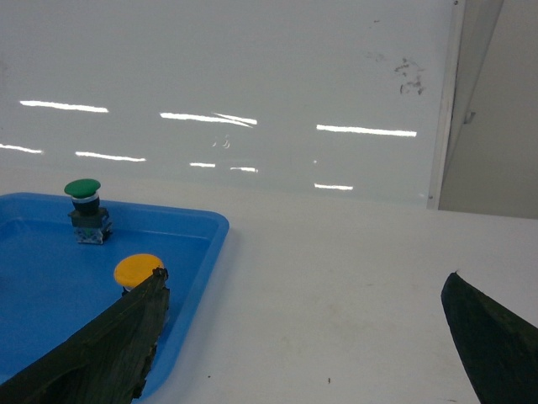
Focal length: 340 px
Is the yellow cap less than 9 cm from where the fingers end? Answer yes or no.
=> No
